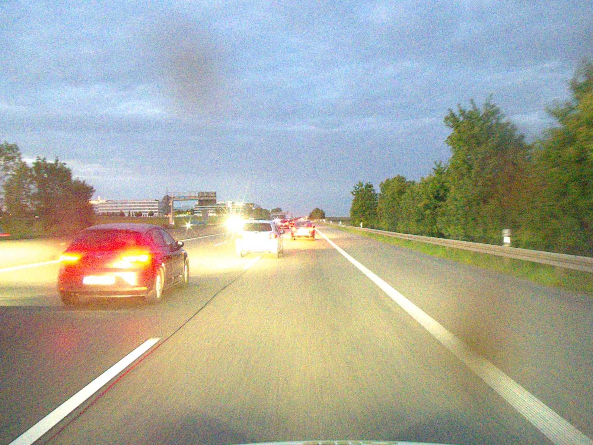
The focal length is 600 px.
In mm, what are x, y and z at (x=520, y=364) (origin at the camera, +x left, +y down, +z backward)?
(-2434, 1468, -6417)

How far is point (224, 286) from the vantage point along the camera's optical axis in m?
14.1

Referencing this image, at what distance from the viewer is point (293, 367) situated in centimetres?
641

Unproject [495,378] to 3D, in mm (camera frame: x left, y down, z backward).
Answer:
(-1983, 1484, -5907)

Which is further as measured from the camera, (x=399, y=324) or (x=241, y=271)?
(x=241, y=271)

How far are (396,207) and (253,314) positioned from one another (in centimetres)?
4941

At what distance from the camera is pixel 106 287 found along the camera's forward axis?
893 centimetres

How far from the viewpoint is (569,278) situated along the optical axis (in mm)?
14456

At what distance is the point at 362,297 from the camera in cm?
1221

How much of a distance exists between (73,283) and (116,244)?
805mm

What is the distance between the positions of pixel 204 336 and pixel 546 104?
18.8 meters

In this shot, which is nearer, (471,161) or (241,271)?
(241,271)

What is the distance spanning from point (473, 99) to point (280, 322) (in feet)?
84.4

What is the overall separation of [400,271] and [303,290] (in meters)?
6.06

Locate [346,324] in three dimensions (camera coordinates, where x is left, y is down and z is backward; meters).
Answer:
(-0.76, 1.46, -9.02)

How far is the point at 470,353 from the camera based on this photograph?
6.92 metres

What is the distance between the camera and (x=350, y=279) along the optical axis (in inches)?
633

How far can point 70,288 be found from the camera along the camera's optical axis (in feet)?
28.9

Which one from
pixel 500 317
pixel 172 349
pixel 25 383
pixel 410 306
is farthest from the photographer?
pixel 410 306

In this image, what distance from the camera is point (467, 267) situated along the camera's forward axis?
66.0 ft

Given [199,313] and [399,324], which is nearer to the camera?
[399,324]

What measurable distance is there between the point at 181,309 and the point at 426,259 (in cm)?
1614

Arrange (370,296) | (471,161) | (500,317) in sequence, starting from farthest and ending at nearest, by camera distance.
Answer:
(471,161), (370,296), (500,317)
